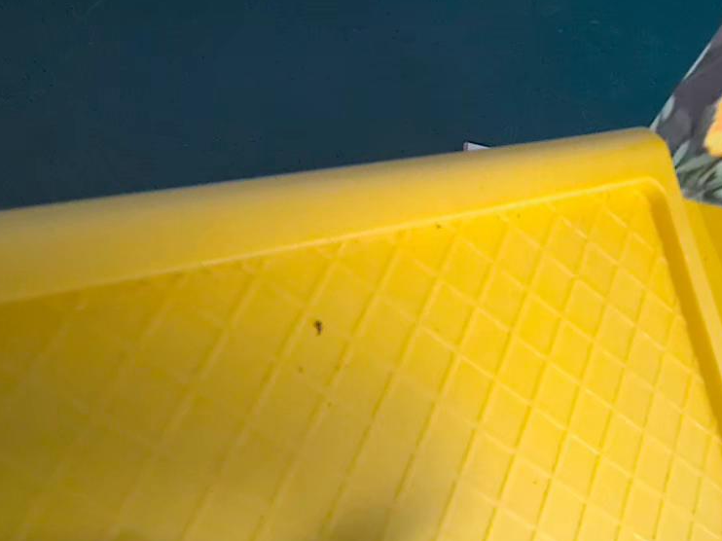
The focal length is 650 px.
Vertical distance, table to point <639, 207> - 0.211 meters
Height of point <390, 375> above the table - 0.209 meters
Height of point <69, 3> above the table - 0.000 meters
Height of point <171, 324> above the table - 0.208 meters
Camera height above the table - 0.317 meters
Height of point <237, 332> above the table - 0.208 meters
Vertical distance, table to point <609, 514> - 0.210 meters
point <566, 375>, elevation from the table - 0.209 meters
